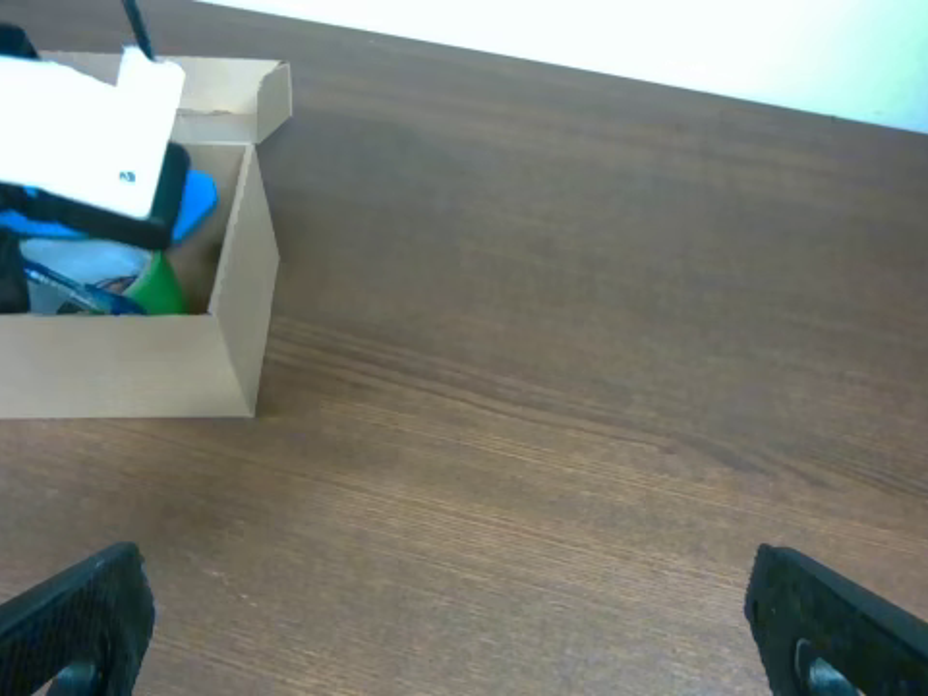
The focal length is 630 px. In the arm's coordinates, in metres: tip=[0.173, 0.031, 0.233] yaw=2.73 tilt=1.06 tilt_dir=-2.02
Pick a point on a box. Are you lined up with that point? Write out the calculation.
Box: pixel (16, 366)
Going straight down, the gripper lands: below the image
Error right in the image: about -0.217 m
Error up in the image: about 0.153 m
Image right, in the arm's axes = (cos(yaw), sin(yaw)) = (cos(2.73), sin(2.73)) = (-0.916, 0.400)
Image up, in the arm's axes = (-sin(yaw), cos(yaw)) = (-0.400, -0.916)
Move = error right * image right + error up * image up = -0.217 * (-0.916, 0.400) + 0.153 * (-0.400, -0.916) = (0.138, -0.227) m
New position = tip + move = (0.173, 0.031) + (0.138, -0.227) = (0.311, -0.196) m
Distance to move = sqrt(0.138^2 + (-0.227)^2) = 0.266 m
Lined up (within 0.02 m)? 0.266 >= 0.02, so no
